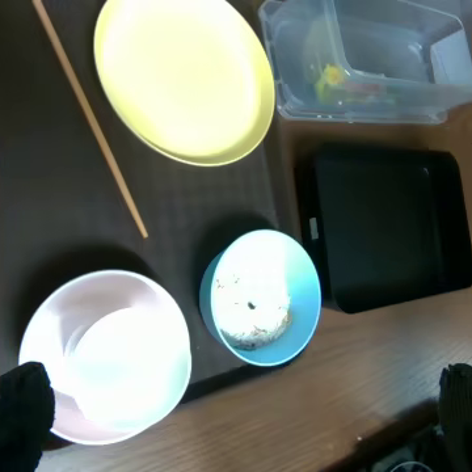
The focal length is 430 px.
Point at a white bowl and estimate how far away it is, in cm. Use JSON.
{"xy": [104, 293], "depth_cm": 31.7}
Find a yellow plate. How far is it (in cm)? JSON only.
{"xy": [180, 57], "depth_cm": 41.2}
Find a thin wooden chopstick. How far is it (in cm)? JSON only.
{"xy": [104, 146], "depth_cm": 36.3}
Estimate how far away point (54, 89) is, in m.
0.346
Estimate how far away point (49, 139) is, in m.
0.339
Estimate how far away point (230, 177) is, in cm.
42.8
